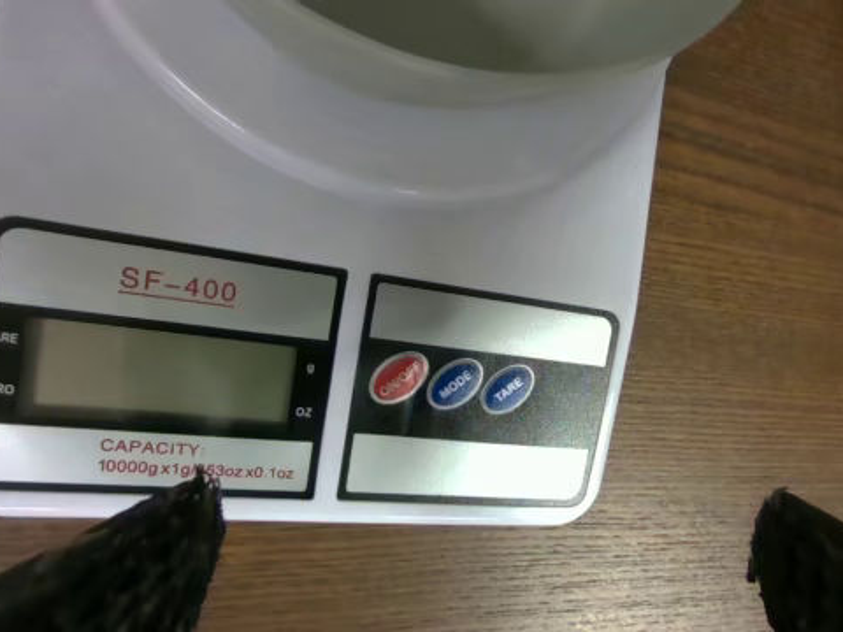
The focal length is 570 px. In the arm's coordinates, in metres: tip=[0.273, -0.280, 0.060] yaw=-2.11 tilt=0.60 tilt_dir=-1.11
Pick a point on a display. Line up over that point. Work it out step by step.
Display: at (108, 369)
Spot straight below the gripper: (421, 456)
Gap right in the image ≈ -0.069 m
Gap up in the image ≈ 0.022 m
Image right, in the arm's axes = (cos(yaw), sin(yaw)) = (cos(-2.11), sin(-2.11)) = (-0.513, -0.858)
Image up, in the arm's axes = (-sin(yaw), cos(yaw)) = (0.858, -0.513)
Move = gap right × image right + gap up × image up = -0.069 × (-0.513, -0.858) + 0.022 × (0.858, -0.513) = (0.054, 0.048) m
Goal = tip + move = (0.273, -0.280) + (0.054, 0.048) = (0.327, -0.232) m
Length of the move = √(0.054² + 0.048²) = 0.072 m
Lined up before the move (within 0.02 m)? 0.072 ≥ 0.02, so no
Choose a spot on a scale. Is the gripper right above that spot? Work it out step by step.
Scale: at (264, 308)
Spot straight below the gripper: (421, 456)
Gap right in the image ≈ -0.038 m
Gap up in the image ≈ 0.036 m
Image right, in the arm's axes = (cos(yaw), sin(yaw)) = (cos(-2.11), sin(-2.11)) = (-0.513, -0.858)
Image up, in the arm's axes = (-sin(yaw), cos(yaw)) = (0.858, -0.513)
Move = gap right × image right + gap up × image up = -0.038 × (-0.513, -0.858) + 0.036 × (0.858, -0.513) = (0.050, 0.014) m
Goal = tip + move = (0.273, -0.280) + (0.050, 0.014) = (0.323, -0.266) m
Length of the move = √(0.050² + 0.014²) = 0.052 m
Lined up (within 0.02 m)? 0.052 ≥ 0.02, so no
